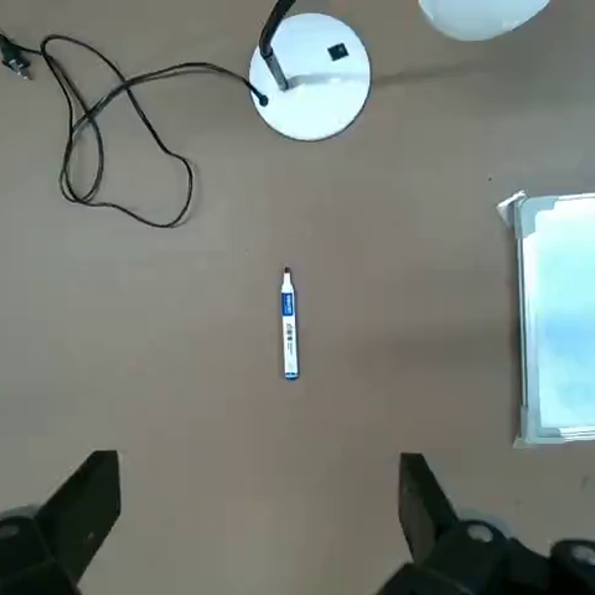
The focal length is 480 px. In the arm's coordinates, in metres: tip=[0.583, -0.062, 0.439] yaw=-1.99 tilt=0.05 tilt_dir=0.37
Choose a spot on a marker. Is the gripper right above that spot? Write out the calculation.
Marker: at (286, 294)
Where the gripper would land: (299, 313)
Offset right in the picture ≈ -0.015 m
Offset up in the picture ≈ 0.024 m
Picture right, in the arm's axes = (cos(yaw), sin(yaw)) = (cos(-1.99), sin(-1.99)) = (-0.407, -0.913)
Picture up, in the arm's axes = (-sin(yaw), cos(yaw)) = (0.913, -0.407)
Move = offset right * picture right + offset up * picture up = -0.015 * (-0.407, -0.913) + 0.024 * (0.913, -0.407) = (0.028, 0.004) m
New position = tip + move = (0.583, -0.062) + (0.028, 0.004) = (0.611, -0.058) m
Length of the move = sqrt(0.028^2 + 0.004^2) = 0.028 m
Lined up (within 0.02 m)? 0.028 >= 0.02, so no
